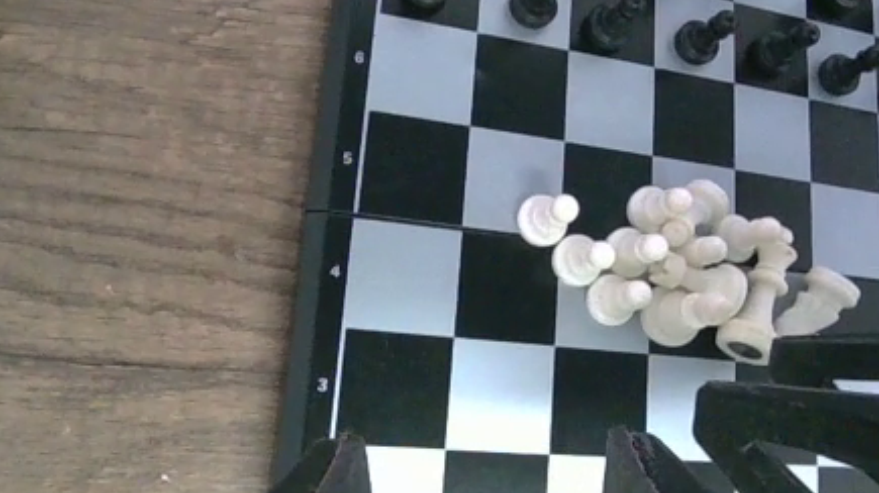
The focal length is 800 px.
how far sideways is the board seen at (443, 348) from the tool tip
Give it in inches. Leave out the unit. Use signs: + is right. -0.5
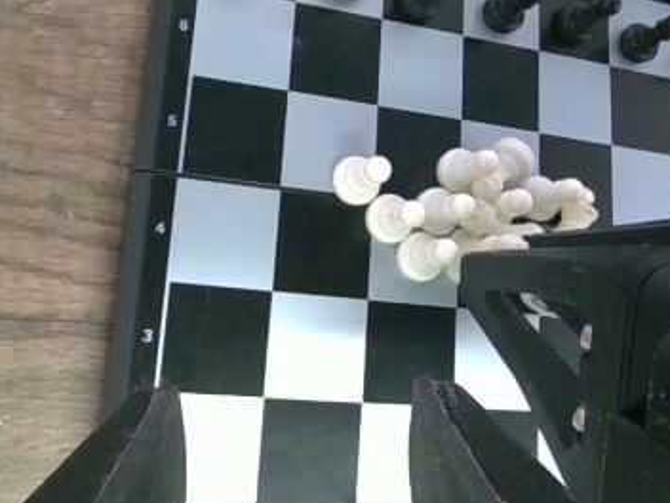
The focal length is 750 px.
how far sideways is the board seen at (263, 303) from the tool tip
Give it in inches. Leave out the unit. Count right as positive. -0.4
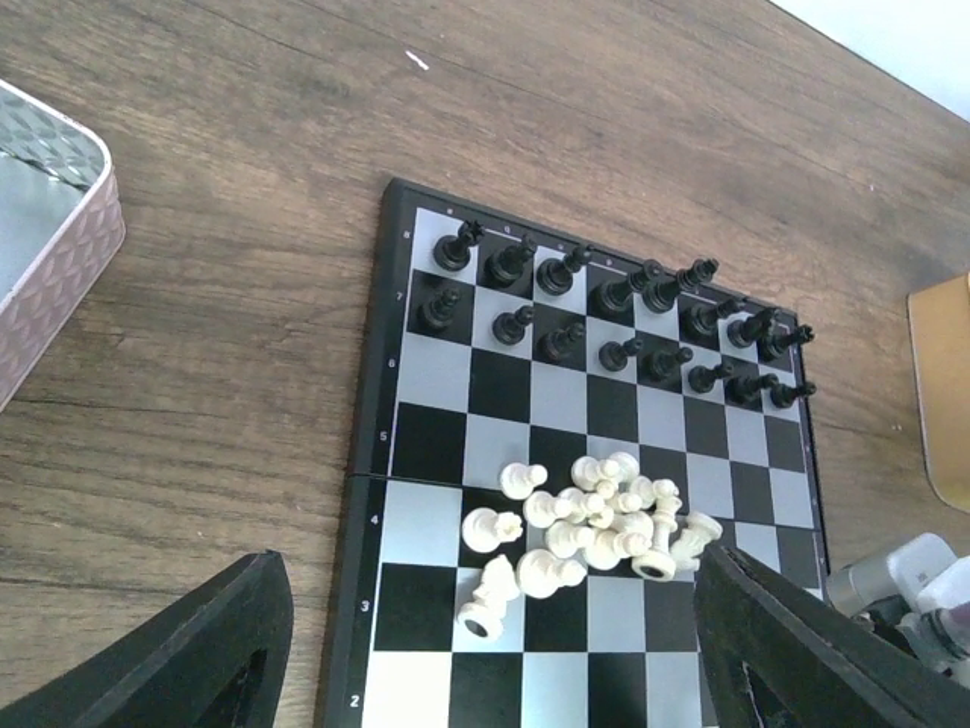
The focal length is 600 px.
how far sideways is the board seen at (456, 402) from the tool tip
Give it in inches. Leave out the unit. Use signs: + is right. -0.6
